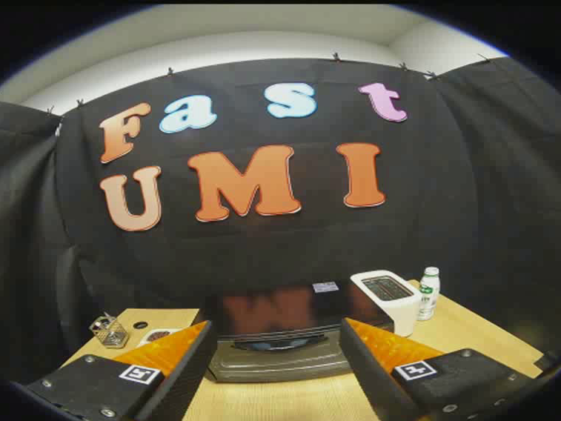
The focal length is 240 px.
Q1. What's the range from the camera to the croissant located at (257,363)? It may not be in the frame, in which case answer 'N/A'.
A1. N/A

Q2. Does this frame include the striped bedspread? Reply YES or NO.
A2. NO

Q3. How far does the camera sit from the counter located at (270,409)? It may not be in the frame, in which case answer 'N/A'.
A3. Maybe 0.303 meters.

